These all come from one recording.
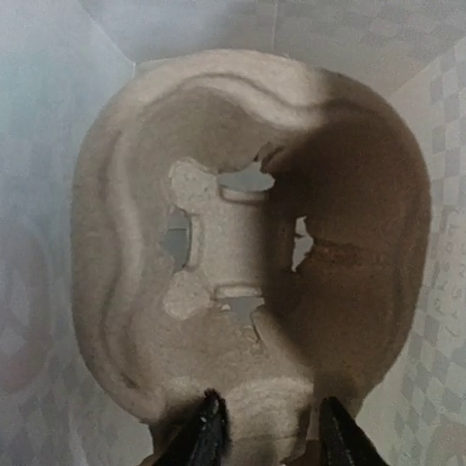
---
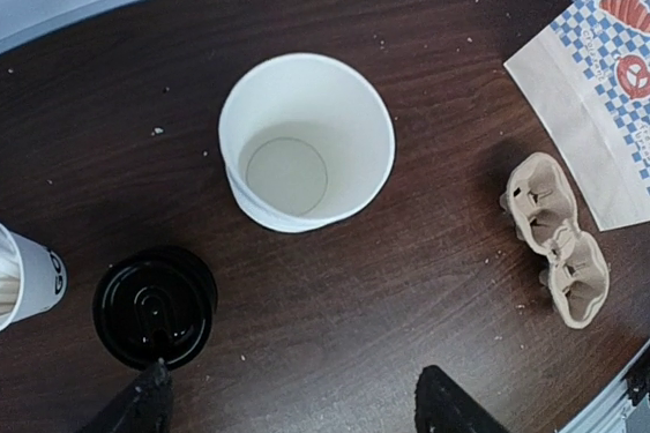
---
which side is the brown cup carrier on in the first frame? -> Left
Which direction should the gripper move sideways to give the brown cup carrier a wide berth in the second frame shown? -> Left
